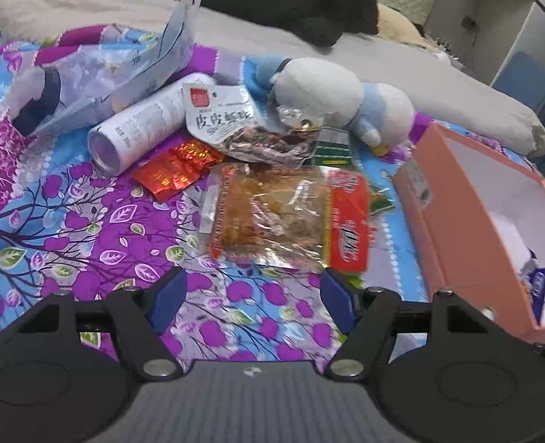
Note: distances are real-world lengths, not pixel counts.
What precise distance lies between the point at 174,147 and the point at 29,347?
0.322 metres

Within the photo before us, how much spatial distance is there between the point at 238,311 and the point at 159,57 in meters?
0.275

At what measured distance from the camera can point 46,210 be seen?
0.779ft

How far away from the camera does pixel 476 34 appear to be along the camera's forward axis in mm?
1580

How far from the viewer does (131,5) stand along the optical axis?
49.2 centimetres

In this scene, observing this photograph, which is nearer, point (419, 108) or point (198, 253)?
point (198, 253)

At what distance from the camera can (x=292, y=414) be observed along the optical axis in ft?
0.163

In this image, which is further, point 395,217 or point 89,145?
point 395,217

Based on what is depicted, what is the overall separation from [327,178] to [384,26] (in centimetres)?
102.7

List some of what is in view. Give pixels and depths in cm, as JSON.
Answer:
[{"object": "floral bedspread", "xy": [93, 230], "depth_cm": 25.7}, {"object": "open pink box", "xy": [463, 222], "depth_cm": 30.4}, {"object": "white-topped snack pouch", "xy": [225, 111], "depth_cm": 41.4}, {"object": "white canister", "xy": [145, 124], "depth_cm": 31.3}, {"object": "red foil packet", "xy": [174, 170], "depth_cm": 33.0}]

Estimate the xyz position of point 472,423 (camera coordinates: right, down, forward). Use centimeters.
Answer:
(3.7, 3.7, 4.0)

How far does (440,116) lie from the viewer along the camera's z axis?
24.42 inches

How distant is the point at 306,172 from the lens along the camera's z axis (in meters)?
0.326

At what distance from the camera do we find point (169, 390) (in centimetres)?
5.3

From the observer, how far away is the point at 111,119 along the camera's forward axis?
29.4cm

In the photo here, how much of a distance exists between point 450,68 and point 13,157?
46.57 inches

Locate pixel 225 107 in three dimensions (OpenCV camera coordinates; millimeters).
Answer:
(-64, -157, 416)

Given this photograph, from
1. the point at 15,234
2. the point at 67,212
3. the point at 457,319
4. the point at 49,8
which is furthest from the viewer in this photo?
the point at 49,8
